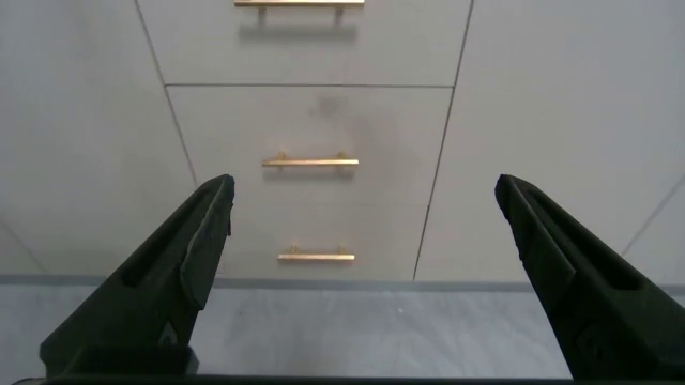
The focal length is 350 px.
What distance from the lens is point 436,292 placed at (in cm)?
85.9

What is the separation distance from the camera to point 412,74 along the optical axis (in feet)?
1.57

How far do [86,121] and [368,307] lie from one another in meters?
0.67

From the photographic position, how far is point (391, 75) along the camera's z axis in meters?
0.48

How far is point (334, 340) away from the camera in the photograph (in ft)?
2.56

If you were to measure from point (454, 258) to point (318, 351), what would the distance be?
0.36m

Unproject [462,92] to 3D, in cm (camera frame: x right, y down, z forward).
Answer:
(17.7, -14.2, 50.0)

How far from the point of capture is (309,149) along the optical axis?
56.1 cm

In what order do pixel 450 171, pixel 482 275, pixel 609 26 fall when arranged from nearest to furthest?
pixel 609 26
pixel 450 171
pixel 482 275

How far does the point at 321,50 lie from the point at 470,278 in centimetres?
62.9

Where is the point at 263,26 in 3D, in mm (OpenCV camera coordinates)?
(-94, -206, 433)

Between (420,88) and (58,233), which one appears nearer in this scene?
(420,88)

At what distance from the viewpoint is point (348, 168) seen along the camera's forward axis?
1.932 feet

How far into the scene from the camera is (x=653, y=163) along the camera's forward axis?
1.939ft

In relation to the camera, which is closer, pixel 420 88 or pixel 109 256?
pixel 420 88

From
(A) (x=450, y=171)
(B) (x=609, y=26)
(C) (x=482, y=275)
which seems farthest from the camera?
(C) (x=482, y=275)

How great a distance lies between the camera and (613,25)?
0.44m

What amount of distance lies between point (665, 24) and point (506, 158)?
0.823 ft

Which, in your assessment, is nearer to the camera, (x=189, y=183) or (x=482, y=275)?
(x=189, y=183)

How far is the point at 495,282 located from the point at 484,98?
0.51m

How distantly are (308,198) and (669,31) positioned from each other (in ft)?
1.84

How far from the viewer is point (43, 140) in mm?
553

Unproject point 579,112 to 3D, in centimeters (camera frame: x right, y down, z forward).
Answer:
(36.3, -11.9, 52.3)
